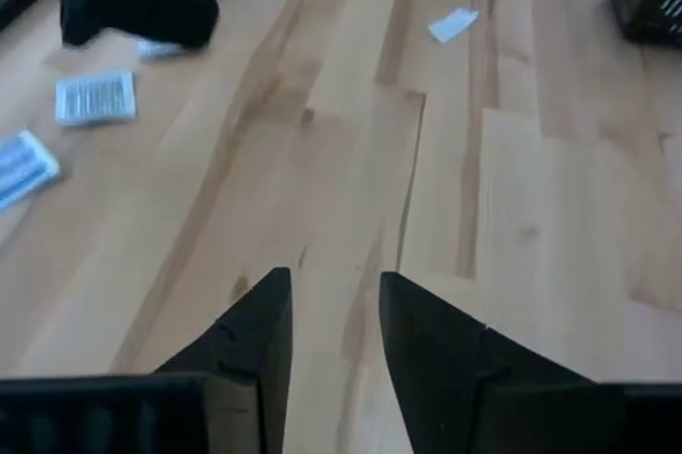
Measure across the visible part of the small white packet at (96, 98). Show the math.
Actual size ≈ 5.7 cm
Edges: (56, 104), (135, 94)
Size in the image = √((135 − 56)² + (104 − 94)²) = 80 px
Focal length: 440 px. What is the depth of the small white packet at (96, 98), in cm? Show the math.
Distance from the camera = focal length × actual size / size in the image = 440 × 5.7 / 80 = 31.4 cm
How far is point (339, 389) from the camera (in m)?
0.217
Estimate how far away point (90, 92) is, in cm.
33.2
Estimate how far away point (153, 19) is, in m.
0.183
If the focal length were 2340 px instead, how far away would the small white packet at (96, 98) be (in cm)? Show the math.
Distance from the camera = focal length × actual size / size in the image = 2340 × 5.7 / 80 = 166.7 cm
